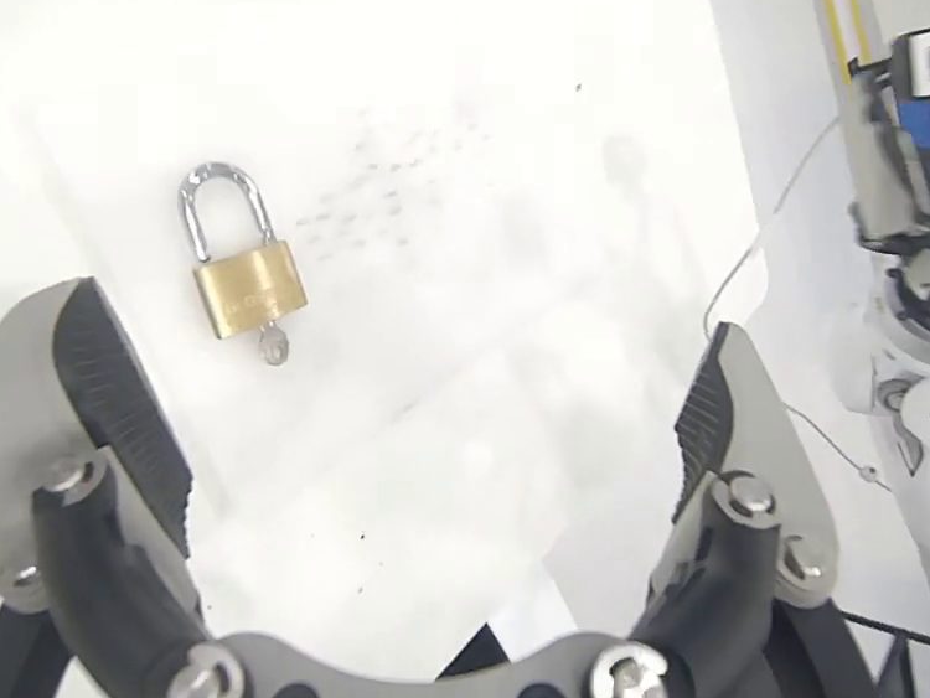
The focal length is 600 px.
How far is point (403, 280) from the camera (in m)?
0.332
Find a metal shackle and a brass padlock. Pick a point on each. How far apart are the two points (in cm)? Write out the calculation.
Metal shackle: at (203, 172), depth ≈ 26.2 cm
Brass padlock: at (248, 290), depth ≈ 26.5 cm
Offset across the image ≈ 5.6 cm
Depth offset = 26.5 - 26.2 = 0.3 cm
Straight-line distance = √(offset across the image² + depth offset²) = √(5.6² + 0.3²) = 5.6 cm
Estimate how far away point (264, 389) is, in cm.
28.4
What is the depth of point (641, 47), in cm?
47.8
